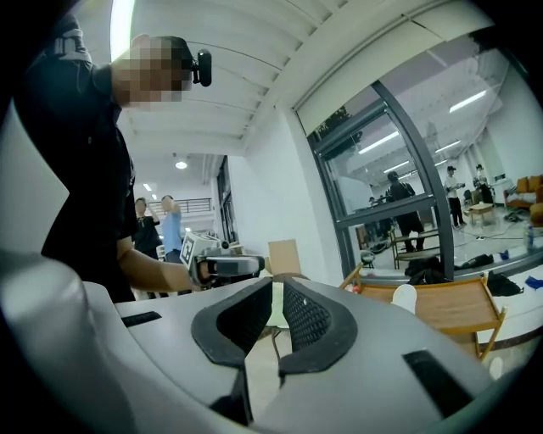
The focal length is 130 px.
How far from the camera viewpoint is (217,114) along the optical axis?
1.558 metres

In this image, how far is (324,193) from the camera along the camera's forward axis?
1267 mm

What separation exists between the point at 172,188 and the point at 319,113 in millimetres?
6095

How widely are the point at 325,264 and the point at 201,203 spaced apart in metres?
6.212

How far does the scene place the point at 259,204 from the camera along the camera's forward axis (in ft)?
6.577

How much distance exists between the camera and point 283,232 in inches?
60.27

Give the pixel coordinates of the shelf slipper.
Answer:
(404, 299)

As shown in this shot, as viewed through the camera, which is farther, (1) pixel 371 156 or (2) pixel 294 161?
(2) pixel 294 161

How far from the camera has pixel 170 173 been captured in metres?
4.492

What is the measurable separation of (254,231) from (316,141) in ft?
5.562

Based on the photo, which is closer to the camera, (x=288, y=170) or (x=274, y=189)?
(x=288, y=170)

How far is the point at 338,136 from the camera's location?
3.508 feet

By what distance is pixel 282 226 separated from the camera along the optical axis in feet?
5.047

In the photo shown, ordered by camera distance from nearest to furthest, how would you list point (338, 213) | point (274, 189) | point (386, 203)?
point (386, 203), point (338, 213), point (274, 189)

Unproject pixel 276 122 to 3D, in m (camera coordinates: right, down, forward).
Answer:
(0.000, -1.199, 1.438)

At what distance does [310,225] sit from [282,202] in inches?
18.80

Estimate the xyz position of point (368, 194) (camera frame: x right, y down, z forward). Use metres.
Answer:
(0.813, -0.184, 0.978)

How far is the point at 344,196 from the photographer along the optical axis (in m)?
1.185
